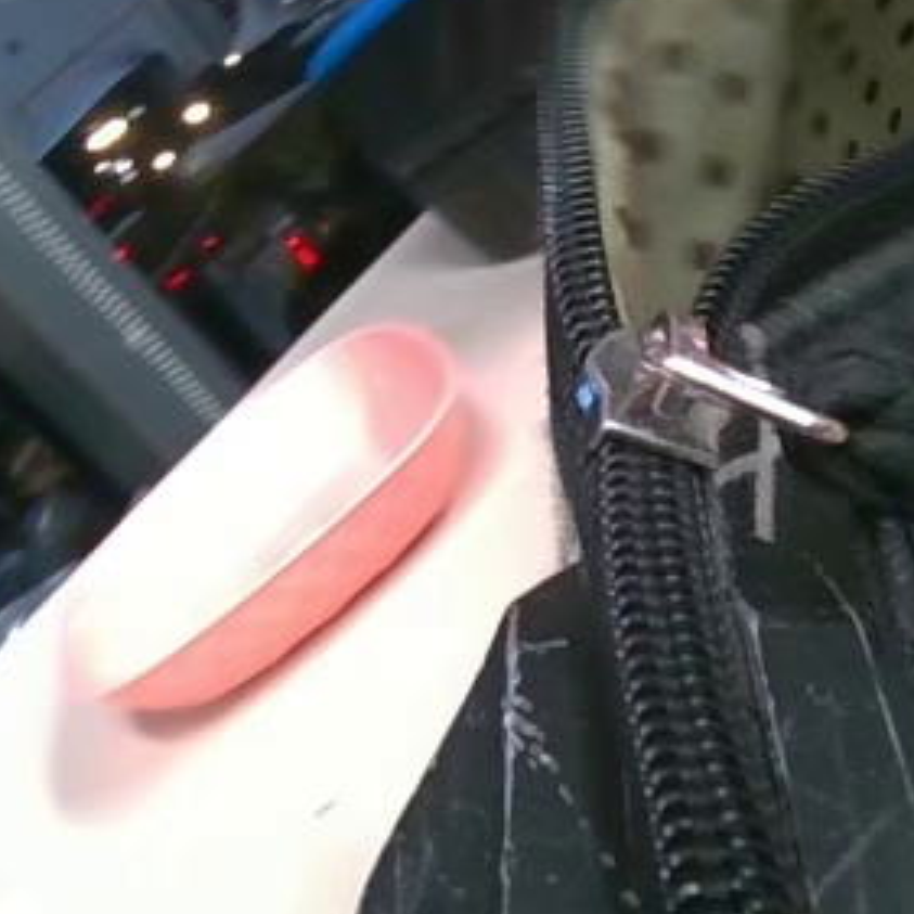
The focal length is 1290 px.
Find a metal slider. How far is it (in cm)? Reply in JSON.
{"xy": [655, 391], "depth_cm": 8.0}
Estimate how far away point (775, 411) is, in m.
0.080
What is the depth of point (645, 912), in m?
0.060
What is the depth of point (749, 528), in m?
0.081
